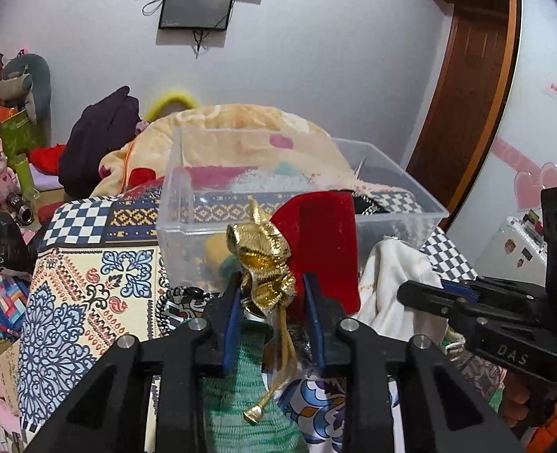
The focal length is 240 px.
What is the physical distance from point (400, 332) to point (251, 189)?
0.748 ft

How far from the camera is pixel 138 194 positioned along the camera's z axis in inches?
13.21

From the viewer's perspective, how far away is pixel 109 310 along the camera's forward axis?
14.4cm

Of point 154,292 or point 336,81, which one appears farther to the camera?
point 336,81

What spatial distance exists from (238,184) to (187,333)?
0.758 feet

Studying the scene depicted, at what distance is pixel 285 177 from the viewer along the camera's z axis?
0.301 metres

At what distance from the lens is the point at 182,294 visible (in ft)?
0.489

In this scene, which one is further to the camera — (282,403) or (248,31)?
(248,31)

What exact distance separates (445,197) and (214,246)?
2.227 m

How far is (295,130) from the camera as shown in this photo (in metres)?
0.799

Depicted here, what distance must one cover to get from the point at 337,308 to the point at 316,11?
174.6 cm

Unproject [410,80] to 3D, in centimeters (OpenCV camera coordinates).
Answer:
(117.9, -127.0, 161.6)

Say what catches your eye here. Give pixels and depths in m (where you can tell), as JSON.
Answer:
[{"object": "gold ribbon bow", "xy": [263, 263], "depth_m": 0.099}, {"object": "peach blanket", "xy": [243, 129]}, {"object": "red velvet pouch", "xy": [324, 243], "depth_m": 0.130}, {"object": "clear plastic bin", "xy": [400, 216]}, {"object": "patterned cover", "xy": [89, 279], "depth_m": 0.156}]

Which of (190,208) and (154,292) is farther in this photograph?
(190,208)

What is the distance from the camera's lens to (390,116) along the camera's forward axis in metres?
1.823

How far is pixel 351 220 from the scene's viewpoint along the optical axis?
0.462ft

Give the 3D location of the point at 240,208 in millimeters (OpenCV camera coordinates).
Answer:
(-42, -20, 265)

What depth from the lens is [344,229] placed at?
138mm
